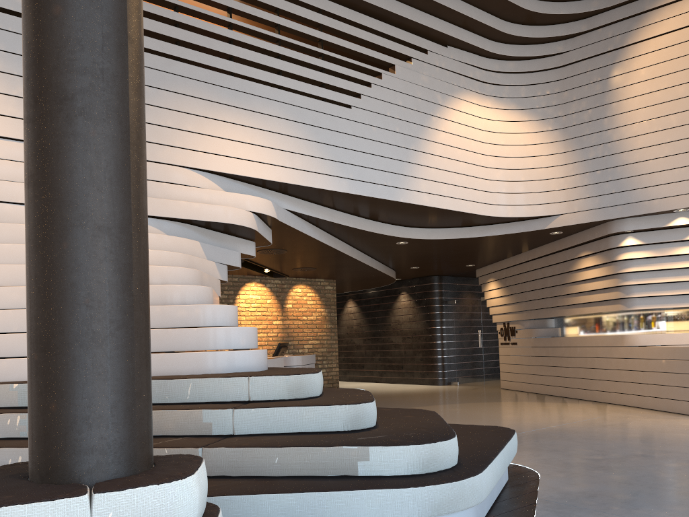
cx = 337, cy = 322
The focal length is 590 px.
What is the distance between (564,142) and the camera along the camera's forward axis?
28.4ft

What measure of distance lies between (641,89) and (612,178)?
3.92 feet

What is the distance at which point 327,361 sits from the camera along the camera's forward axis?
13.0 meters

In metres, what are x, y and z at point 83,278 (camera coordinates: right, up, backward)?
(-0.77, 0.13, -1.79)

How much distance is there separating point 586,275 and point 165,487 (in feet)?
29.6

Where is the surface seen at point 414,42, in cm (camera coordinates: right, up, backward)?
(103, 373, -790)

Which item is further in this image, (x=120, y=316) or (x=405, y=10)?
(x=405, y=10)

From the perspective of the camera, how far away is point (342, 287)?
1511cm

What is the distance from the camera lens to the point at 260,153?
6.33 m

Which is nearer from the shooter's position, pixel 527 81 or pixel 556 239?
pixel 527 81

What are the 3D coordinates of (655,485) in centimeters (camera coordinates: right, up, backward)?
(229, -117, -428)

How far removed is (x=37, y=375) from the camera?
1.80 m

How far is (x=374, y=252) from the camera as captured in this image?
1062cm

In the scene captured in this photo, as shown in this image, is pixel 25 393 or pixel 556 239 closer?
pixel 25 393

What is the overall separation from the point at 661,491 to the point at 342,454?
2.42 meters

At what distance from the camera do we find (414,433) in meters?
3.50

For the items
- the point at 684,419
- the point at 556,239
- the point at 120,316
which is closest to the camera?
the point at 120,316

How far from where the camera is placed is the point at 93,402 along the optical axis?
178 cm

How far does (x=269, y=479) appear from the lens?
3.23m

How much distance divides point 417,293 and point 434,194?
707cm

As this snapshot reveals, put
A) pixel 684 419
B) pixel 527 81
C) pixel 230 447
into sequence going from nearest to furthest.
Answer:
pixel 230 447, pixel 684 419, pixel 527 81

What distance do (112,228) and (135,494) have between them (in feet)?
2.64

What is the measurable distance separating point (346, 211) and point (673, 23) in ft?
16.1
